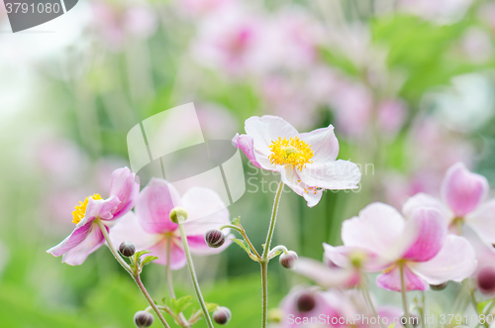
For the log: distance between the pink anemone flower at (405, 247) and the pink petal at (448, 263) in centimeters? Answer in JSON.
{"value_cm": 2.0}

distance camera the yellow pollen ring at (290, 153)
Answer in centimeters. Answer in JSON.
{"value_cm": 29.0}

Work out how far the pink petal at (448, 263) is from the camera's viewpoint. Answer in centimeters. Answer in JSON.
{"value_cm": 28.4}

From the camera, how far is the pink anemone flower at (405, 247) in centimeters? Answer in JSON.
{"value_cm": 28.4}

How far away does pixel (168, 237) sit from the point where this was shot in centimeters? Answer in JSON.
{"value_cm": 29.9}

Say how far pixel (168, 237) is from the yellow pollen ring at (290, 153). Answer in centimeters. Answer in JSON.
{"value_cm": 6.6}

